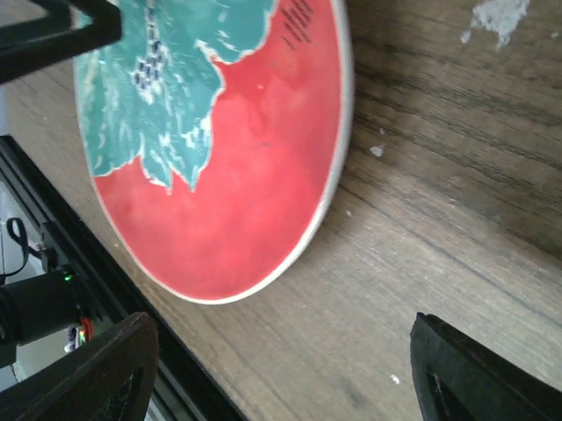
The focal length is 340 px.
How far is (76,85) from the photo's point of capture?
0.238 m

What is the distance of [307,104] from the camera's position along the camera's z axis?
13.6 cm

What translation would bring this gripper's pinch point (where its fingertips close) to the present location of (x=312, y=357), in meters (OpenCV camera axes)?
(0.016, 0.044, 0.087)

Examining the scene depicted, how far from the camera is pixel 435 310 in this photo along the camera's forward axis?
136mm

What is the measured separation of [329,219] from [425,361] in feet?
0.272

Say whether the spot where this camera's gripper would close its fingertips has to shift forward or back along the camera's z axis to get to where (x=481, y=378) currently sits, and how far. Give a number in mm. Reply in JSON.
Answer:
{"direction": "back", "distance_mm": 33}

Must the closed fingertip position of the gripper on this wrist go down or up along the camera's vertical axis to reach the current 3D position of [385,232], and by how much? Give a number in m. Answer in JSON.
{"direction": "up", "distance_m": 0.025}

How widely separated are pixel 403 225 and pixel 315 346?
8.3 centimetres

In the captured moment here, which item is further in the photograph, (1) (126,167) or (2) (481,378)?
(1) (126,167)

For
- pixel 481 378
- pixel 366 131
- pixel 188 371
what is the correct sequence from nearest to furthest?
1. pixel 481 378
2. pixel 366 131
3. pixel 188 371

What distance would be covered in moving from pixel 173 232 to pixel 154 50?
0.360ft

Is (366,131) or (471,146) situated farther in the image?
(366,131)

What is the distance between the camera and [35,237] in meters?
0.459

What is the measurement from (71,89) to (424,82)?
1.022ft

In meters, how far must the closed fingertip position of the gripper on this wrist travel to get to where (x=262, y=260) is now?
0.065

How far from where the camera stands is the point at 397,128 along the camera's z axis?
0.132m

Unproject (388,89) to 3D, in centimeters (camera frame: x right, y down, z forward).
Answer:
(4.2, -4.7, 13.2)

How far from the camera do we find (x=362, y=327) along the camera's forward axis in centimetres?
15.9

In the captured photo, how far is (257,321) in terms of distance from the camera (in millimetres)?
205

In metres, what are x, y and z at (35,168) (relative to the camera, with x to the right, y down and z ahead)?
(-0.308, -0.053, 0.428)

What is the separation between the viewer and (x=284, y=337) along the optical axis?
193 millimetres

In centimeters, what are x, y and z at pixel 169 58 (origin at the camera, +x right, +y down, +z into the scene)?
(-6.2, -8.7, 19.4)

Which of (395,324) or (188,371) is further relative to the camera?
(188,371)

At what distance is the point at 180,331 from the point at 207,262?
0.341 feet

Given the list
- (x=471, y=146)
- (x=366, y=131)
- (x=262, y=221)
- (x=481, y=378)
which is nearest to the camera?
(x=481, y=378)

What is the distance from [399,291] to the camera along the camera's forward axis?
144 millimetres
